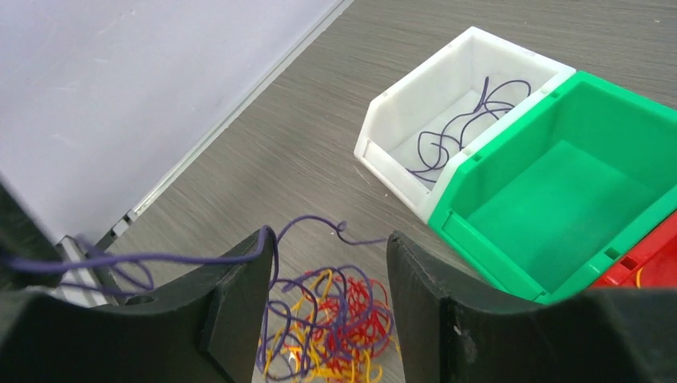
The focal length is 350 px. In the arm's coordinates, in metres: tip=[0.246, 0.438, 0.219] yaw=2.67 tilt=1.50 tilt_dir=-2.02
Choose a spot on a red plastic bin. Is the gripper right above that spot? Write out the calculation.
Red plastic bin: pixel (650, 254)
Spot straight below the gripper: (401, 340)
Offset right in the picture ≈ 0.168 m
Offset up in the picture ≈ 0.020 m
Picture right, in the arm's axes = (cos(yaw), sin(yaw)) = (cos(2.67), sin(2.67)) = (-0.891, 0.454)
Picture up, in the arm's axes = (-sin(yaw), cos(yaw)) = (-0.454, -0.891)
Move = offset right × picture right + offset up × picture up = 0.168 × (-0.891, 0.454) + 0.020 × (-0.454, -0.891) = (-0.159, 0.058) m
New position = tip + move = (0.246, 0.438) + (-0.159, 0.058) = (0.087, 0.496) m
Length of the move = √((-0.159)² + 0.058²) = 0.169 m
Lined up (within 0.02 m)? 0.169 ≥ 0.02, so no
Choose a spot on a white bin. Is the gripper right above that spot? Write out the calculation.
White bin: pixel (436, 93)
Spot straight below the gripper: (401, 340)
Offset right in the picture ≈ 0.077 m
Offset up in the picture ≈ 0.248 m
Picture right, in the arm's axes = (cos(yaw), sin(yaw)) = (cos(2.67), sin(2.67)) = (-0.891, 0.454)
Picture up, in the arm's axes = (-sin(yaw), cos(yaw)) = (-0.454, -0.891)
Move = offset right × picture right + offset up × picture up = 0.077 × (-0.891, 0.454) + 0.248 × (-0.454, -0.891) = (-0.181, -0.186) m
New position = tip + move = (0.246, 0.438) + (-0.181, -0.186) = (0.065, 0.252) m
Length of the move = √((-0.181)² + (-0.186)²) = 0.260 m
Lined up (within 0.02 m)? 0.260 ≥ 0.02, so no
